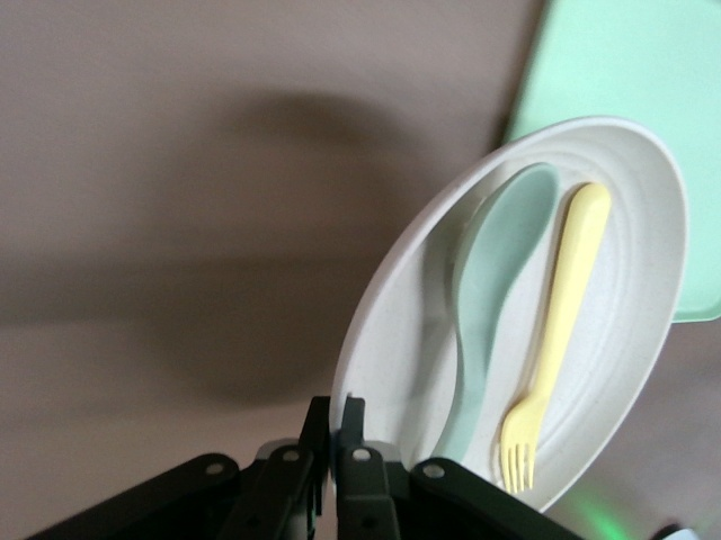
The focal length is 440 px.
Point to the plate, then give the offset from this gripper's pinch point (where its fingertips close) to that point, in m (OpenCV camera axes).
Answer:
(630, 304), offset (0.141, -0.048, 0.048)

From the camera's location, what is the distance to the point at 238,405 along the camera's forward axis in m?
0.285

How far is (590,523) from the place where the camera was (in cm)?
58.5

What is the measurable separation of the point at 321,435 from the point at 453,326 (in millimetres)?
63

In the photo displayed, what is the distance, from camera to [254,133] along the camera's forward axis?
0.221 metres

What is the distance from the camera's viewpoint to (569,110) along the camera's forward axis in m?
0.291

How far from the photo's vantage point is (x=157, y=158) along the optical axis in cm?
20.9

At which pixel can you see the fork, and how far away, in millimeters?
(558, 326), 194 millimeters

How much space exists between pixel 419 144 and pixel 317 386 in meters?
0.174

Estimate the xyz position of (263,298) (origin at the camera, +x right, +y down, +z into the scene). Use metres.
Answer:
(-0.060, 0.014, 0.260)

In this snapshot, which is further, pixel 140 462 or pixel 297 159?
pixel 140 462

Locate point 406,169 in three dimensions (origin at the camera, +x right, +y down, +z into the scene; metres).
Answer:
(0.025, -0.064, 0.263)

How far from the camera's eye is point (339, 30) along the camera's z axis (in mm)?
217

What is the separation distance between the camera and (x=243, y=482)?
11.6 centimetres

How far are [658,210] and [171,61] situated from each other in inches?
8.79

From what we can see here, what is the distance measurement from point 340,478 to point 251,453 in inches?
8.70

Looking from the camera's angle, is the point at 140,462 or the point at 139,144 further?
the point at 140,462

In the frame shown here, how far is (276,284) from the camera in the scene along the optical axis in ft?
0.854

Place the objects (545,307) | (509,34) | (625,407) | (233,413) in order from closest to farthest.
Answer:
(545,307) < (625,407) < (509,34) < (233,413)
